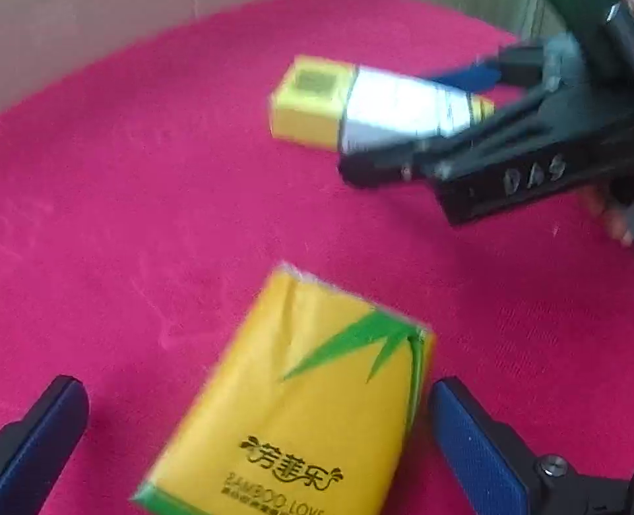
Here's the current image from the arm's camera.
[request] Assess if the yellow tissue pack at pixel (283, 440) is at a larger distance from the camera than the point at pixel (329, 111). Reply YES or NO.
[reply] NO
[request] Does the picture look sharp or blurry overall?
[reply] Blurry
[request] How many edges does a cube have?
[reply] A cube has twelve edges.
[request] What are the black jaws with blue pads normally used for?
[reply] gripping and picking up objects
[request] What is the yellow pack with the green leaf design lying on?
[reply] a bright pink surface
